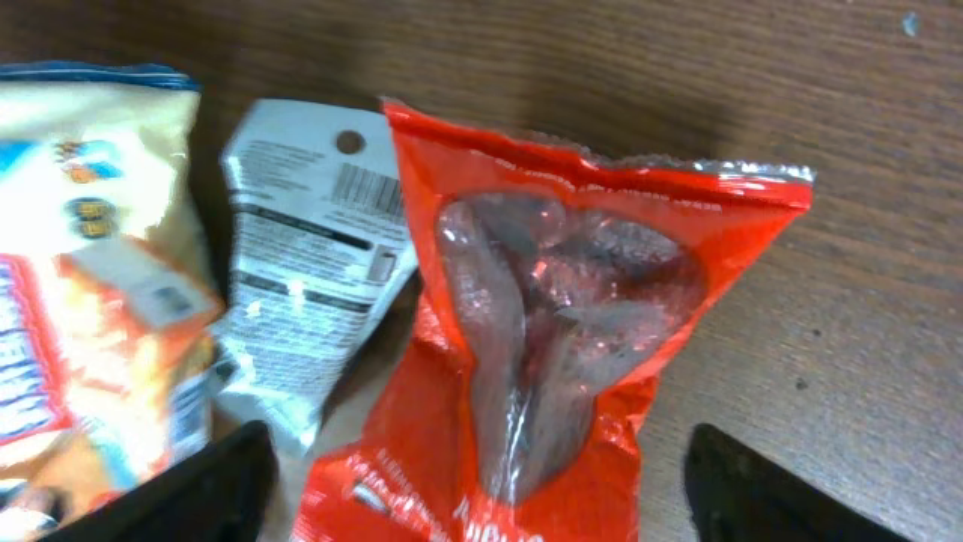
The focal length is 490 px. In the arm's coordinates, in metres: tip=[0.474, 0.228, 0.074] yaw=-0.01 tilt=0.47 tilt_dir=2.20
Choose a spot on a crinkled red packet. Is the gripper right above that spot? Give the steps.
Crinkled red packet: pixel (583, 249)
Where the gripper would land: (516, 393)
Gap right in the picture ≈ 0.017 m
Gap up in the picture ≈ 0.038 m
Picture right, in the arm's axes = (cos(yaw), sin(yaw)) = (cos(-0.01), sin(-0.01)) = (1.000, -0.010)
Picture up, in the arm's axes = (-sin(yaw), cos(yaw)) = (0.010, 1.000)
Move = gap right · picture right + gap up · picture up = 0.017 · (1.000, -0.010) + 0.038 · (0.010, 1.000) = (0.017, 0.038) m
Target = tip + move = (0.474, 0.228) + (0.017, 0.038) = (0.491, 0.266) m
Distance to move = √(0.017² + 0.038²) = 0.042 m
Lined up (within 0.02 m)? 0.042 ≥ 0.02, so no
